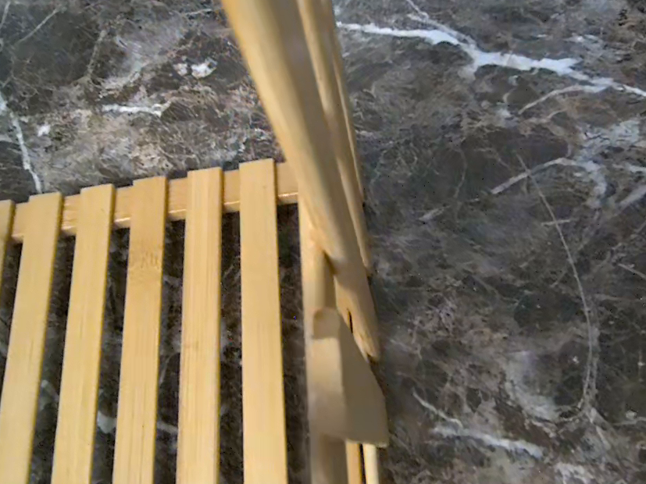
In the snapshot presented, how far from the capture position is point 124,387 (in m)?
0.25

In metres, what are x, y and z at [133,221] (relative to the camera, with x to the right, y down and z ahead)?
(-0.102, -0.010, 0.283)

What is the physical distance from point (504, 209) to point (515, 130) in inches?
1.76

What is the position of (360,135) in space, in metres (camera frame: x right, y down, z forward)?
(0.021, -0.057, 0.301)

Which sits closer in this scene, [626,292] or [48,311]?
[626,292]

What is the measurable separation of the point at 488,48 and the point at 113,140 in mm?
234

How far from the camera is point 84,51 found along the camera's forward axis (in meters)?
0.36

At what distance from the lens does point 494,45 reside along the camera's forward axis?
1.008 ft

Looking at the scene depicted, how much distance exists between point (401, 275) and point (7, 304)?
22.2cm

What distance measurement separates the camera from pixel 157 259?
0.27m

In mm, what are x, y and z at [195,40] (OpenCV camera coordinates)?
(-84, -123, 344)

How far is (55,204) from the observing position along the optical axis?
0.30 m

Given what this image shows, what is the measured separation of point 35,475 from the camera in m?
0.27

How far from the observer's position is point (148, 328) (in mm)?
262

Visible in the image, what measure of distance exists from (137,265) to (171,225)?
29mm

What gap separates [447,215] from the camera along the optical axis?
0.912 feet

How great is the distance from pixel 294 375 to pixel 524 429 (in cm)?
10.9

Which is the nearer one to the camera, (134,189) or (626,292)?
(626,292)

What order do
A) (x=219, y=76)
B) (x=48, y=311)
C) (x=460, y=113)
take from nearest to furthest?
(x=48, y=311), (x=460, y=113), (x=219, y=76)

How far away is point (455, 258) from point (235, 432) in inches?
5.36

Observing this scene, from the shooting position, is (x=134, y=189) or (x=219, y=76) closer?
(x=134, y=189)

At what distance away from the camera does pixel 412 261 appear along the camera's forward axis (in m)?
0.27

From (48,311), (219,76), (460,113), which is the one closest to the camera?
(48,311)
